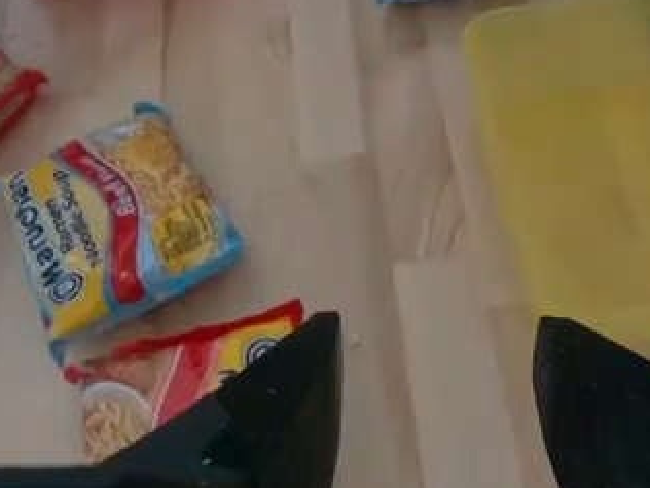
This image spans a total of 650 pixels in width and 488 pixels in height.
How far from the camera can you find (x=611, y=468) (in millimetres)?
75

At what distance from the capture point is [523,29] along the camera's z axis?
1.207ft

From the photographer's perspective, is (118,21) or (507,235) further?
(118,21)

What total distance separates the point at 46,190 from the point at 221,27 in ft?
0.580

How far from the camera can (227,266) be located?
1.297 ft

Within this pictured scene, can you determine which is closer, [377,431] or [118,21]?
[377,431]

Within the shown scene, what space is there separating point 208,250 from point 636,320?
22.2 cm

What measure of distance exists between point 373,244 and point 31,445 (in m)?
0.212

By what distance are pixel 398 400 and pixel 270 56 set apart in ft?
0.836

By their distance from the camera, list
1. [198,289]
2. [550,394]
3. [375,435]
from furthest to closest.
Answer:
1. [198,289]
2. [375,435]
3. [550,394]

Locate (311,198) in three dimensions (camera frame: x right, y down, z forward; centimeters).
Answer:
(-0.7, -2.8, 40.8)

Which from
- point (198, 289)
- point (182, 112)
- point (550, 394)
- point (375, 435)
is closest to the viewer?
point (550, 394)

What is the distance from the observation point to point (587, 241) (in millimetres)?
362

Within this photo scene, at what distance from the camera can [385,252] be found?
0.382m

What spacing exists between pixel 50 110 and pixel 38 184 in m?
0.102

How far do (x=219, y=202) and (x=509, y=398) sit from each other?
0.680ft

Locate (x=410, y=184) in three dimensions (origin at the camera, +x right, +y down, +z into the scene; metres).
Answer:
(0.052, -0.036, 0.401)

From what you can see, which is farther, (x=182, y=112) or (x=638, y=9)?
(x=182, y=112)

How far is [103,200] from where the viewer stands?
38.7 centimetres

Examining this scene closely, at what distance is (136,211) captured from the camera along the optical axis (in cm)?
38.1

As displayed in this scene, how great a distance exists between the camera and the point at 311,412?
80 mm

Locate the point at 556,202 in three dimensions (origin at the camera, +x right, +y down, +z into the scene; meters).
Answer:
(0.134, -0.024, 0.376)

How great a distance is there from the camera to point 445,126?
0.415 m
